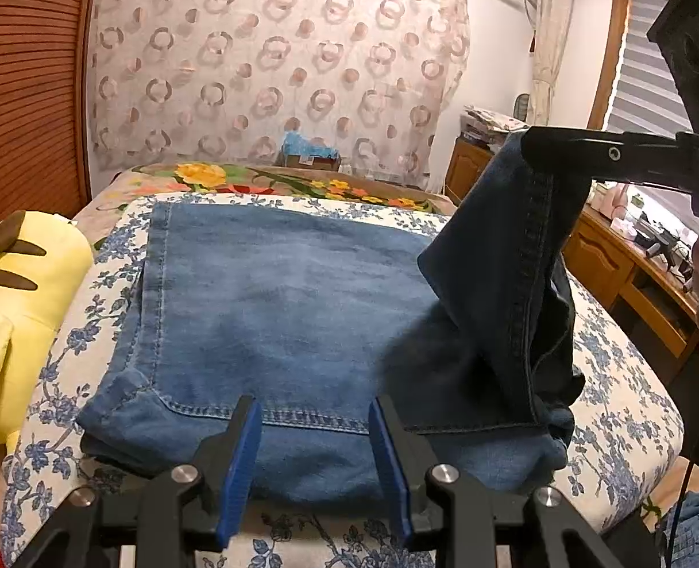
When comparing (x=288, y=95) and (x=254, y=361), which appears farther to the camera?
(x=288, y=95)

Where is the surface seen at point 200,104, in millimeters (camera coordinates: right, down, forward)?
(-817, -1054, 1707)

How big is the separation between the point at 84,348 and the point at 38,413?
0.063 meters

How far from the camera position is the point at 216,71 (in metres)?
1.626

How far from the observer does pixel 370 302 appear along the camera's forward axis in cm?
26.7

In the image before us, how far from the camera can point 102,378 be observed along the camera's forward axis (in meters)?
0.167

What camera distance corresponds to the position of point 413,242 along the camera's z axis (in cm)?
33.0

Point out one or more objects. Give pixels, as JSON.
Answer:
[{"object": "bed", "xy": [625, 395]}]

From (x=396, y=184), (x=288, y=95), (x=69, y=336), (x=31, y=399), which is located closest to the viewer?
(x=31, y=399)

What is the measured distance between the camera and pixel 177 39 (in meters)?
1.434

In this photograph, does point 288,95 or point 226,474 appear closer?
point 226,474

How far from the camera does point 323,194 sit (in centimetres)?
131.6

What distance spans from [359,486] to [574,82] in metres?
2.485

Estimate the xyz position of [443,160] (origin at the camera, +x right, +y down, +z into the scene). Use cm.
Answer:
(67.0, -87.3, 232.4)

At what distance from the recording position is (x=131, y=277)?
0.895 ft

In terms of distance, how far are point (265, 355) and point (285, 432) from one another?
53mm

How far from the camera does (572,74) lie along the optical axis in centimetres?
161.7

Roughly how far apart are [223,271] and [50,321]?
369 mm
